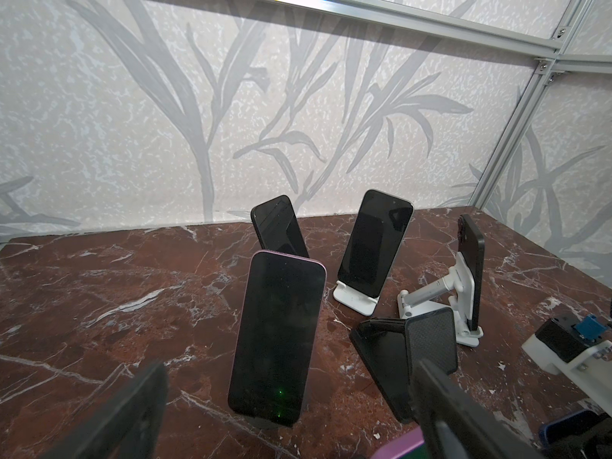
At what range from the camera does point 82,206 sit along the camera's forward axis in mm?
467

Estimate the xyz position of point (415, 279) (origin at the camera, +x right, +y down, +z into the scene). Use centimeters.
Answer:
(20.3, 8.8, 49.6)

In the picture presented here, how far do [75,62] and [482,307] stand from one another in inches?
29.69

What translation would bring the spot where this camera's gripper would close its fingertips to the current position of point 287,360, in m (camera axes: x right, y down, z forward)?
(-0.012, 0.063, 0.141)

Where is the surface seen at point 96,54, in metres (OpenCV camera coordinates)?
(-0.320, -0.251, 0.372)

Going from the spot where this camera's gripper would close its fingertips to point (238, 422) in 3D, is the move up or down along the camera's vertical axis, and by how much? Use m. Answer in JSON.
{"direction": "down", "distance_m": 0.138}

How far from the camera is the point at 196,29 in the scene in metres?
0.403

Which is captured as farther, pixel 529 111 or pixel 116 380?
pixel 529 111

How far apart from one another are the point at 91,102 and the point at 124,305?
314 mm

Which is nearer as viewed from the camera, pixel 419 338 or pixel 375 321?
pixel 419 338

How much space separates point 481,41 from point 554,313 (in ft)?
1.696

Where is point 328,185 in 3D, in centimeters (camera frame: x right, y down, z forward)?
(5.4, -10.3, 64.7)

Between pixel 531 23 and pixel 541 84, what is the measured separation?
0.140m

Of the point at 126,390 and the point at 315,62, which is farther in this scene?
the point at 315,62

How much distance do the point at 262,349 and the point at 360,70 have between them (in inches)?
20.84

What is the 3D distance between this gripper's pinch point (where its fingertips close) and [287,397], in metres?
0.172

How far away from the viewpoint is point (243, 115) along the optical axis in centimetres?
49.5

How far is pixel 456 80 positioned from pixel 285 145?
43.6cm

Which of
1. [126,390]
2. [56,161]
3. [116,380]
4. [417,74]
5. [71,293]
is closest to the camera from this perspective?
[126,390]

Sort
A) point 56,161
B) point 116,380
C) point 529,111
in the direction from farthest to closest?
point 529,111 > point 56,161 > point 116,380

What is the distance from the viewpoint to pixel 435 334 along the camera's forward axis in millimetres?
284

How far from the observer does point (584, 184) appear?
64.3 centimetres

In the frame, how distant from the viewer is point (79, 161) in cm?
43.1

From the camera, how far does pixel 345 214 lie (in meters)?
0.660

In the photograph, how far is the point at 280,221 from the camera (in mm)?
338

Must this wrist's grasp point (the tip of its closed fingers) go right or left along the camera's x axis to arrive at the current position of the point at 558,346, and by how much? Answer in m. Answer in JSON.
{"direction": "right", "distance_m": 0.238}

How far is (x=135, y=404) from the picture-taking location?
0.242 feet
